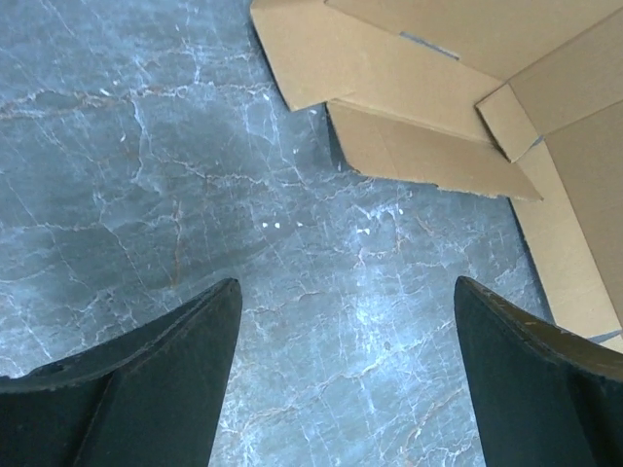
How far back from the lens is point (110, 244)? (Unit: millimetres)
roughly 196 millimetres
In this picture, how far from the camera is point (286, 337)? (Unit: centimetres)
roughly 23.1 centimetres
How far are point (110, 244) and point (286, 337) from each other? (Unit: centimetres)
roughly 9.8 centimetres
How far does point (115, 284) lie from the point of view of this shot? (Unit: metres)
roughly 0.195 metres
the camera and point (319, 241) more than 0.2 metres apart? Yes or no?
yes
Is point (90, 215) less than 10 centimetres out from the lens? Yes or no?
no
